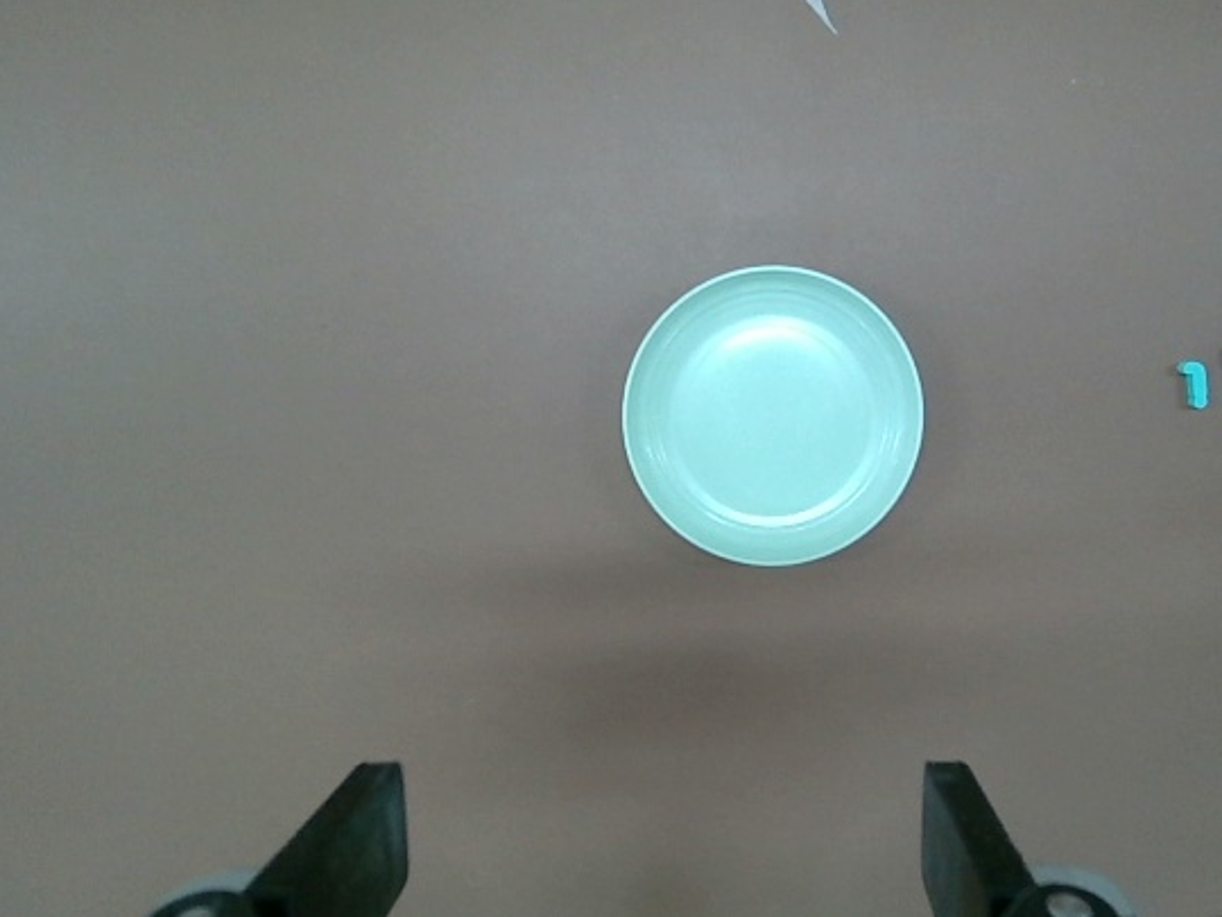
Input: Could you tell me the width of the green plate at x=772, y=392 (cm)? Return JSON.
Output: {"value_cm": 19.6}
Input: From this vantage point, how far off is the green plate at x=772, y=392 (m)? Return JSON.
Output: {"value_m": 0.593}
